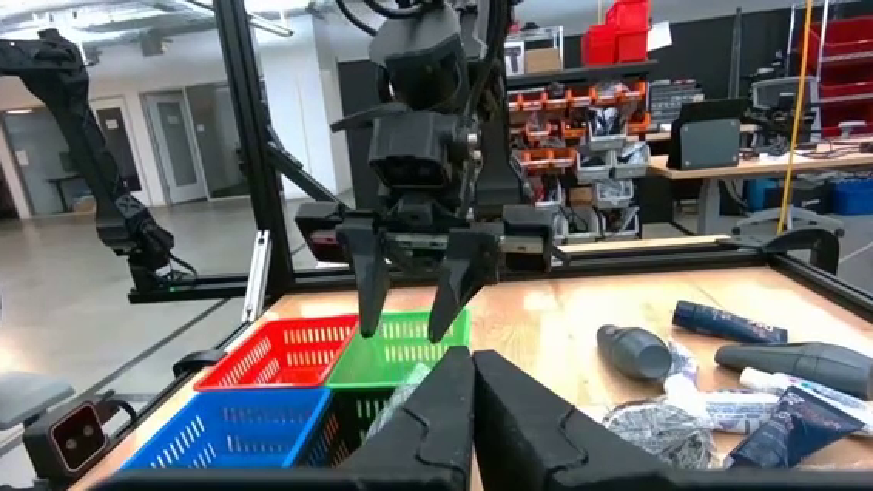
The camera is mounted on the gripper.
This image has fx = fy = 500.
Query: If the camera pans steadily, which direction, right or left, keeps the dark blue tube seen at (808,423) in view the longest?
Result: Right
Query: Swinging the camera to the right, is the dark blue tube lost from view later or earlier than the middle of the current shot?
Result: Later
